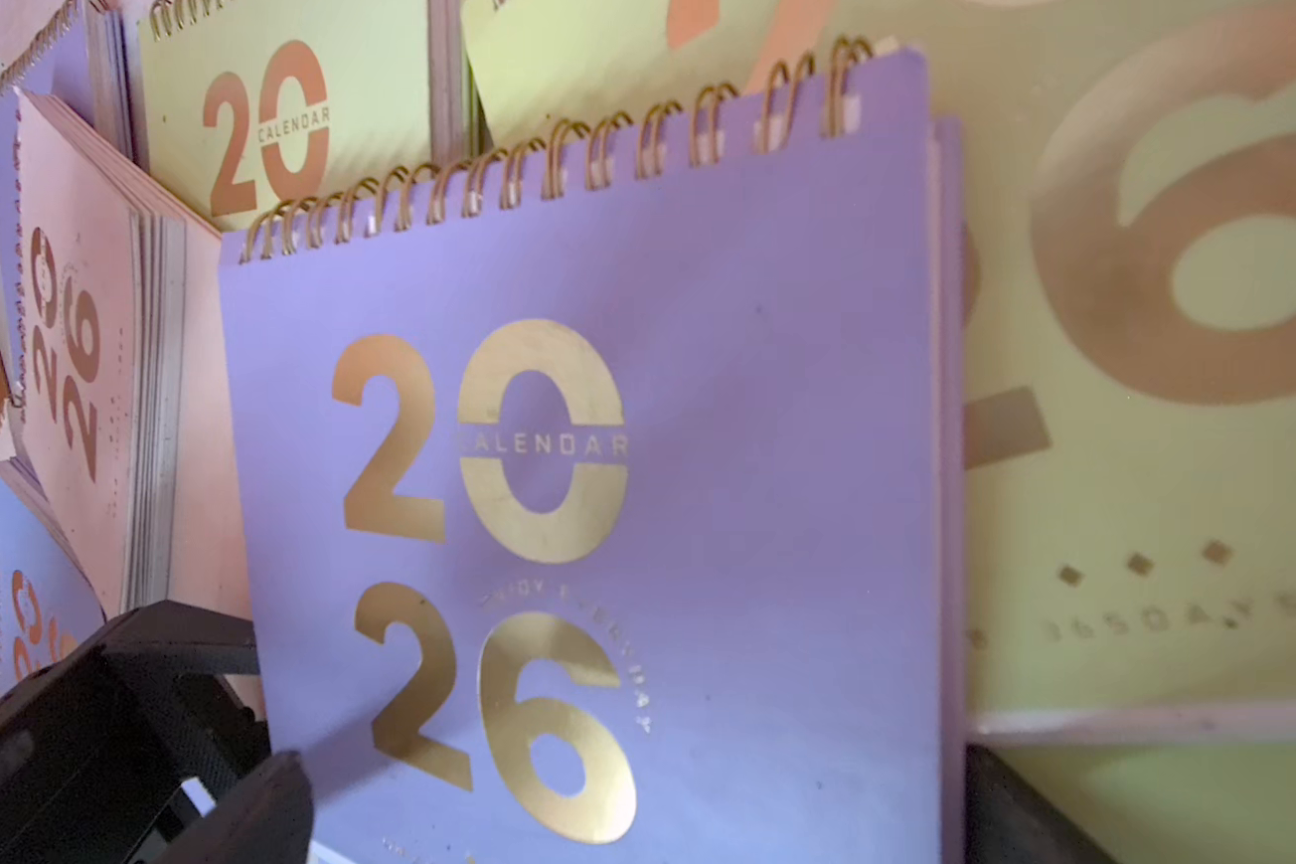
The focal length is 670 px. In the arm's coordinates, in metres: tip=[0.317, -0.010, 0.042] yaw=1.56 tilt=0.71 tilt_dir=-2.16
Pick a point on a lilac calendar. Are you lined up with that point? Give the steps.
Lilac calendar: pixel (601, 425)
Where the gripper would land, going straight down: (645, 775)
Offset right in the image ≈ -0.006 m
Offset up in the image ≈ 0.049 m
Image right, in the arm's axes = (cos(yaw), sin(yaw)) = (cos(1.56), sin(1.56)) = (0.011, 1.000)
Image up, in the arm's axes = (-sin(yaw), cos(yaw)) = (-1.000, 0.011)
Move = offset right × image right + offset up × image up = -0.006 × (0.011, 1.000) + 0.049 × (-1.000, 0.011) = (-0.049, -0.005) m
Goal = tip + move = (0.317, -0.010) + (-0.049, -0.005) = (0.268, -0.015) m
Distance to move = √((-0.049)² + (-0.005)²) = 0.049 m
Lined up (within 0.02 m)? 0.049 ≥ 0.02, so no
